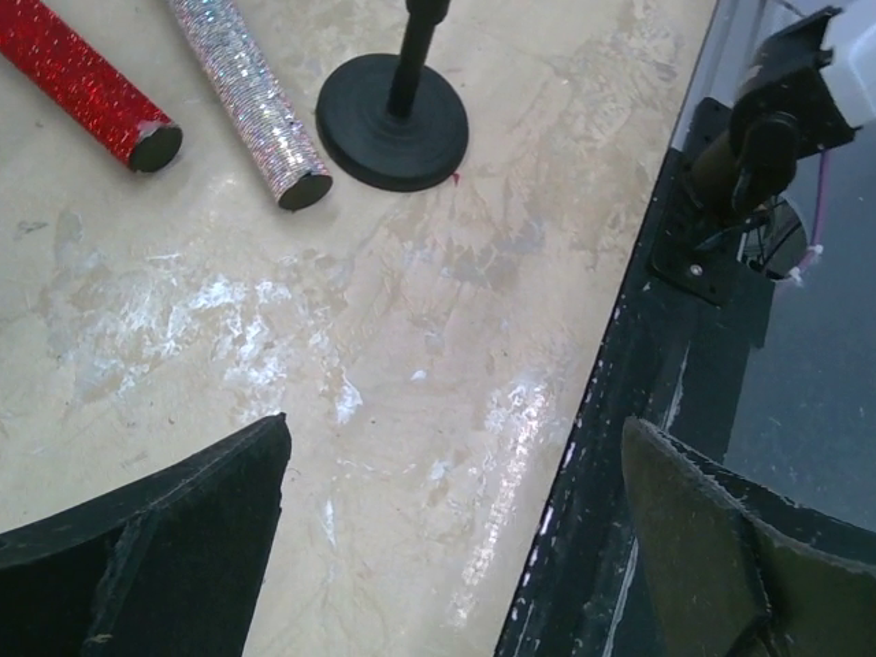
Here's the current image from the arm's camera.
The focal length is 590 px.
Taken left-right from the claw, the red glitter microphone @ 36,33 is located twenty-five centimetres to the left.
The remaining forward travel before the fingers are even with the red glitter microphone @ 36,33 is twenty-eight centimetres.
